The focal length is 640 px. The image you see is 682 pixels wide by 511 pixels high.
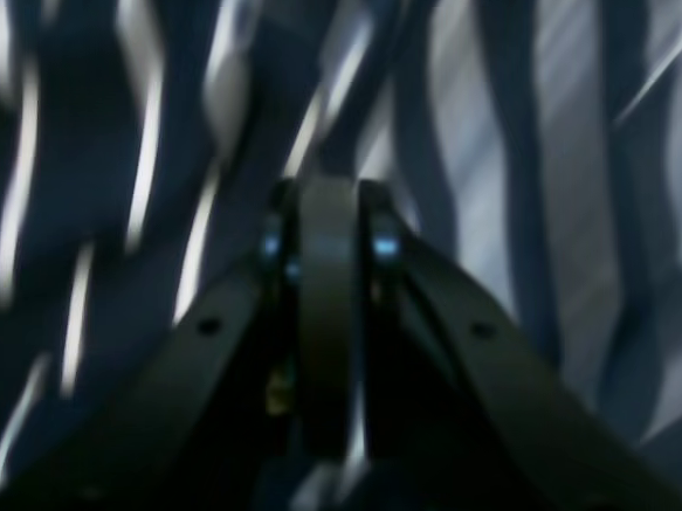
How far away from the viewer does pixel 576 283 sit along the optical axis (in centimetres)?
16.1

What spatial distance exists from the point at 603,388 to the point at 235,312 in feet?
0.391

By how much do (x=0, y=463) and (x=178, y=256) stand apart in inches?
2.77

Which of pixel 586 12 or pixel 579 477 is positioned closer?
pixel 579 477

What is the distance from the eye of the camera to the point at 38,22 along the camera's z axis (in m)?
0.151

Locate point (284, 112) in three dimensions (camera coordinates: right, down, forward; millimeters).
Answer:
(-13, -34, 156)

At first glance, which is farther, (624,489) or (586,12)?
(586,12)

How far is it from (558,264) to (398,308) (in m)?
0.086

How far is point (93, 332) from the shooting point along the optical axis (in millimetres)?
159

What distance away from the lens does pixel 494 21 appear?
0.531 feet

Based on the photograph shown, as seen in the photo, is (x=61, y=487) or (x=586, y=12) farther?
(x=586, y=12)

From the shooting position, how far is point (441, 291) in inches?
3.44

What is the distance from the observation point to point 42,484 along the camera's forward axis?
2.26 inches

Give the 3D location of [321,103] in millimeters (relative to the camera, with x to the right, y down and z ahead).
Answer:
(-5, -36, 156)

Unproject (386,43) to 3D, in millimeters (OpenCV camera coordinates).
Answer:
(11, -52, 159)

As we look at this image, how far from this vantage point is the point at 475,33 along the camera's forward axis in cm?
16.2

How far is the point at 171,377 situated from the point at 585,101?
5.23 inches

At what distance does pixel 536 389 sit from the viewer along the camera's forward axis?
7.0 centimetres

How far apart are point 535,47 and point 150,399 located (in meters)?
0.135

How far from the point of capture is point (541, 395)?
0.226ft
